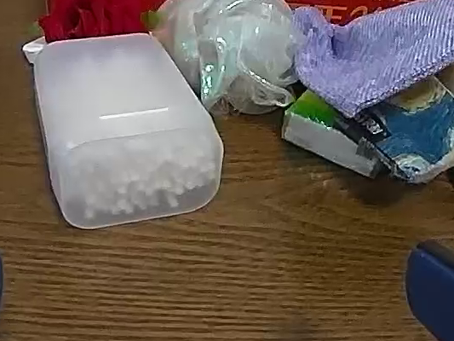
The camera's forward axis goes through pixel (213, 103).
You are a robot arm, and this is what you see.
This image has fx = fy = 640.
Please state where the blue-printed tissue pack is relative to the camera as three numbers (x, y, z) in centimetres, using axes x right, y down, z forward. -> (7.9, 1.5, 26.5)
